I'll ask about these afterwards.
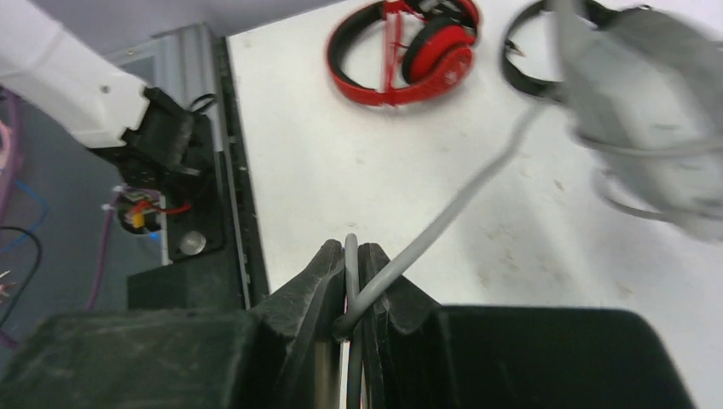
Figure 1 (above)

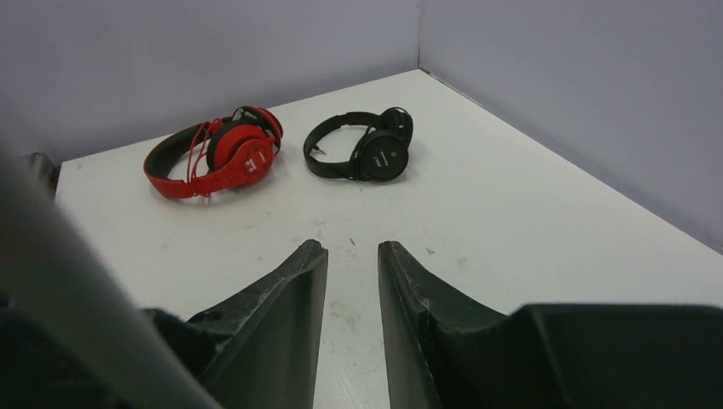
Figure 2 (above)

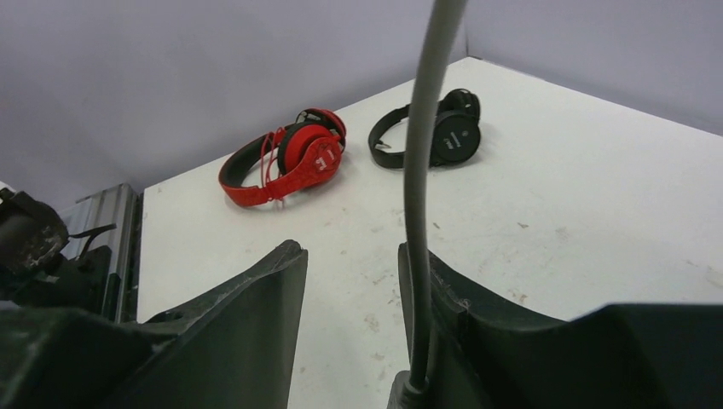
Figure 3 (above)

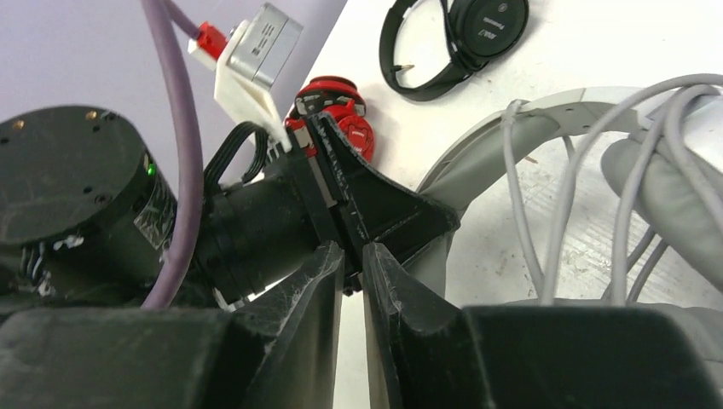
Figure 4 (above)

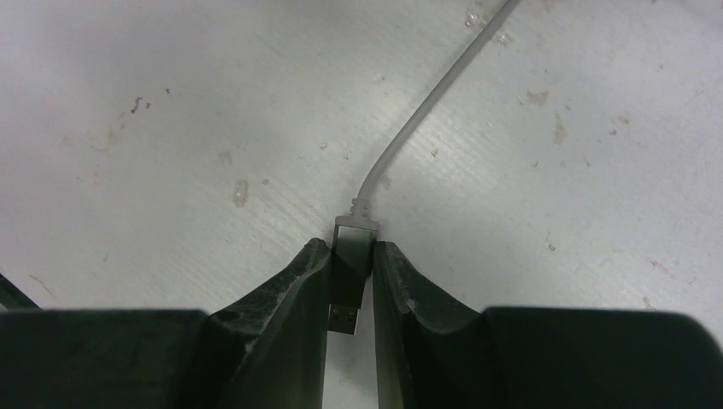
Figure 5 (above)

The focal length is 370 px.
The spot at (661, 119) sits 141 mm from the camera.
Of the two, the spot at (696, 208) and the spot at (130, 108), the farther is the spot at (130, 108).
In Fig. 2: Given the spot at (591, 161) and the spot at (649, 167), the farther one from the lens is the spot at (591, 161).
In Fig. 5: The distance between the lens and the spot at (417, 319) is 68 mm.
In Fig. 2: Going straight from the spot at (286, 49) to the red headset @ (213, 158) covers 321 mm.
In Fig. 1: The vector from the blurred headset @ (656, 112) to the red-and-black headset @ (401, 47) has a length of 339 mm.
